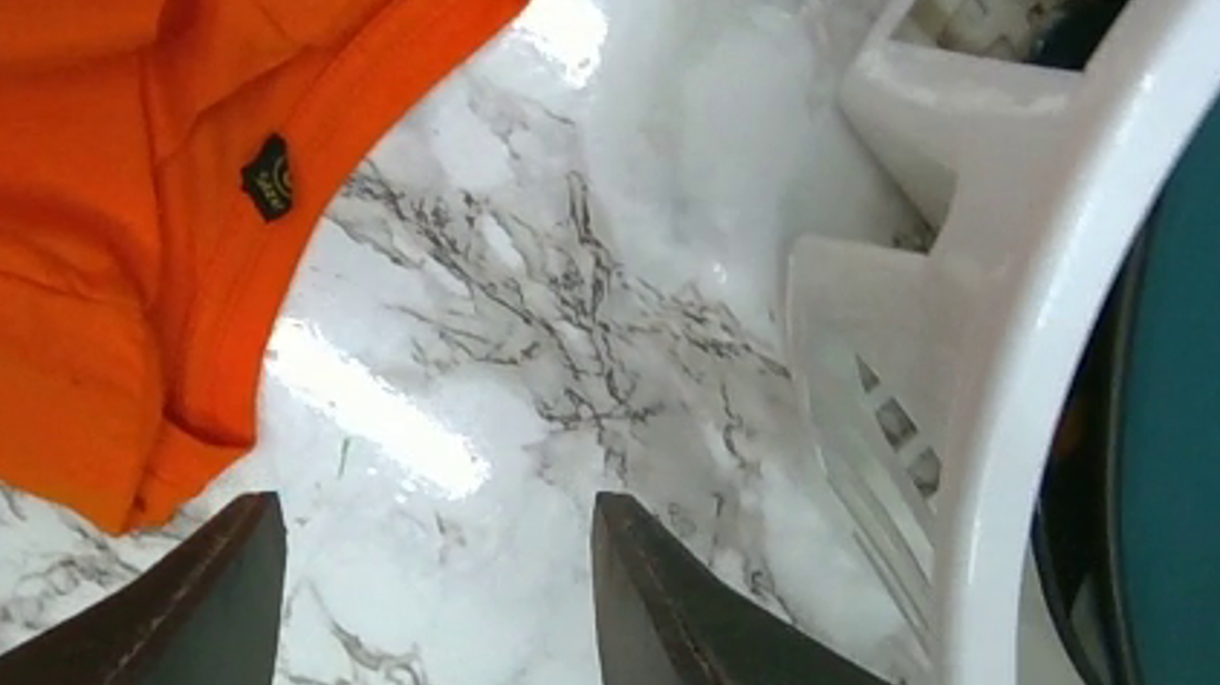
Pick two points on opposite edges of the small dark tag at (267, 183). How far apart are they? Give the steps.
Actual size ≈ 1.9 cm
Opposite edges: (263, 147), (272, 218)
Size in pixels = √((272 - 263)² + (218 - 147)²) = 72 px
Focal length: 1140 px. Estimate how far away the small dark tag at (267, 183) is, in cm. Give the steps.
Depth = focal length × actual size / size in pixels = 1140 × 1.9 / 72 = 30.1 cm
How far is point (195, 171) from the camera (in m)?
0.30
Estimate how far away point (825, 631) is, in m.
0.38
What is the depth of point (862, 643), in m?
0.38
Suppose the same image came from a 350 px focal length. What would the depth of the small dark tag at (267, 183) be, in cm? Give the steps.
Depth = focal length × actual size / size in pixels = 350 × 1.9 / 72 = 9.2 cm
